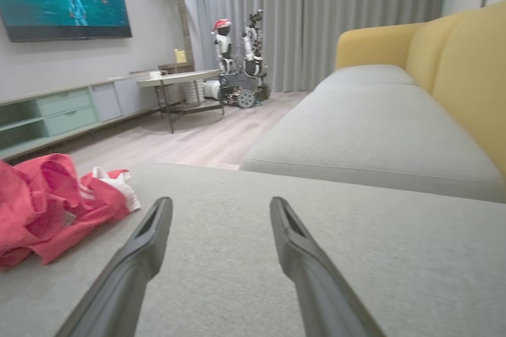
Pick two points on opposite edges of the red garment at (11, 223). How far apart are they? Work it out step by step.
True span ≈ 13.5 cm
Edge pixels: (2, 162), (18, 263)
Span in the image = √((18 - 2)² + (263 - 162)²) = 102 px
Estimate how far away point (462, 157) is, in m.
0.499
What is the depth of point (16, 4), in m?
1.741
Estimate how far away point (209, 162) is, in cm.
152.9
